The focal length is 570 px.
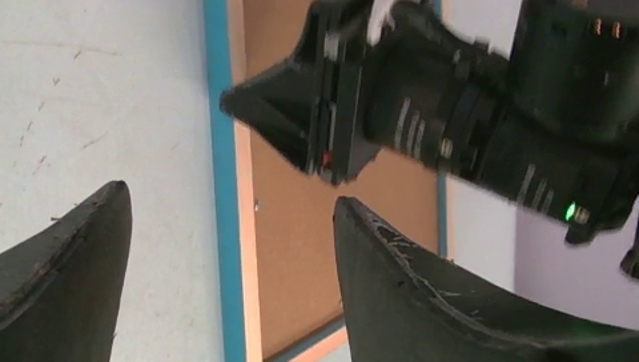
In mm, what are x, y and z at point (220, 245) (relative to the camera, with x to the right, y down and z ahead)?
(-66, 42, 376)

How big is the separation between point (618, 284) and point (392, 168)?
0.495 m

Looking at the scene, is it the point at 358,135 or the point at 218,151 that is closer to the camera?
the point at 358,135

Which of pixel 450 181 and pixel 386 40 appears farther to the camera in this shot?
pixel 450 181

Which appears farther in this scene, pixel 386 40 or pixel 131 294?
pixel 131 294

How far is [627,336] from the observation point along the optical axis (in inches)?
1.81

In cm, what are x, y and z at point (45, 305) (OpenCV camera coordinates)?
(-4.1, 1.9, 8.2)

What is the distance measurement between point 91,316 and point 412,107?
0.611ft

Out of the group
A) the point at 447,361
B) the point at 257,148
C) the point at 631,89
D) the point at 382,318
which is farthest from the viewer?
the point at 257,148

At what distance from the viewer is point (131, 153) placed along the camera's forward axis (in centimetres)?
31.3

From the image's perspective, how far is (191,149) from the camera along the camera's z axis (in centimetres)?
35.0

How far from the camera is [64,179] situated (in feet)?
0.916

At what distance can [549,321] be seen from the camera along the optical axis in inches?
2.89

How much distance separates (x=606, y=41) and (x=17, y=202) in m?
0.251

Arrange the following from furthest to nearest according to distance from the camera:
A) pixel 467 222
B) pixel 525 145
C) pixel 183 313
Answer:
pixel 467 222 → pixel 183 313 → pixel 525 145

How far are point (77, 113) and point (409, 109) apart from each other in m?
0.166

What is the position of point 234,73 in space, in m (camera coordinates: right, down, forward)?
(-0.054, -0.068, 0.354)

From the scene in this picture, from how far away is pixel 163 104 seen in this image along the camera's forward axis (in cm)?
32.9

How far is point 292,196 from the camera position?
0.425 m

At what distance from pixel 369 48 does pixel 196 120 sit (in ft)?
0.467

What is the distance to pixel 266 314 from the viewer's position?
1.347 feet

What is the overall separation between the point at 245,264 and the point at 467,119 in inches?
7.32

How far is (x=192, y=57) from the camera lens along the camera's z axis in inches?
13.62
